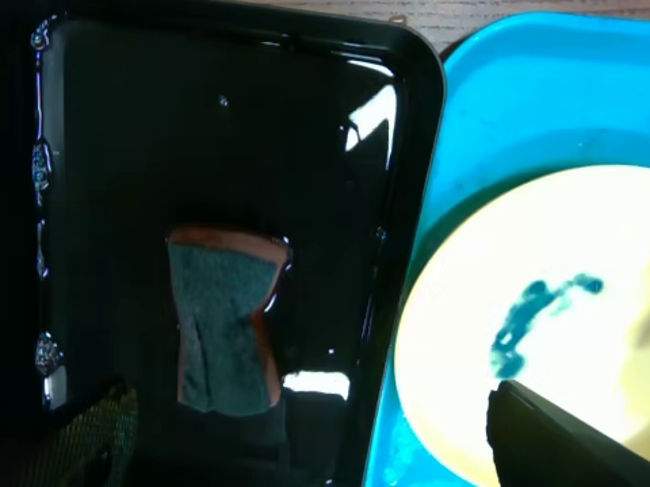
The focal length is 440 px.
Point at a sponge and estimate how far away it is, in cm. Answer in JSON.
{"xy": [228, 332], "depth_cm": 21.3}
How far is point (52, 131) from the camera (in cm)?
21.1
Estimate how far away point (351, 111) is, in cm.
20.8
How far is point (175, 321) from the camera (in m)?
0.237
